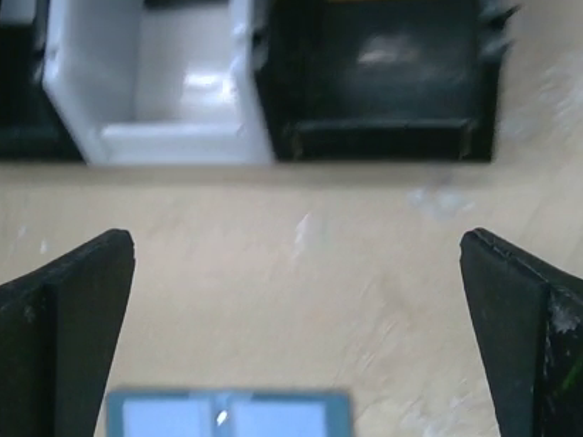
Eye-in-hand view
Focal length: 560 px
1. Which is nearest the camera out of the spot at (202,344) and the spot at (292,90)? Reply in plain English.
That's the spot at (292,90).
2. Say the depth of the spot at (450,253). Reply in plain English.
The camera is 31.9 cm from the spot at (450,253).
3. What is the depth value of the spot at (233,335)? Reply in plain English.
The spot at (233,335) sits about 35.3 cm away.
4. If I'm looking through this camera, how far away is the spot at (50,236)? Reply in plain English.
About 39.3 cm.
5. How far would I have to move to get from the spot at (450,253) to the spot at (346,371) in a straight line? Reply in plain English.
My estimate is 9.2 cm.
6. Check whether the distance from the camera to the spot at (572,132) is below 10 cm.
No.
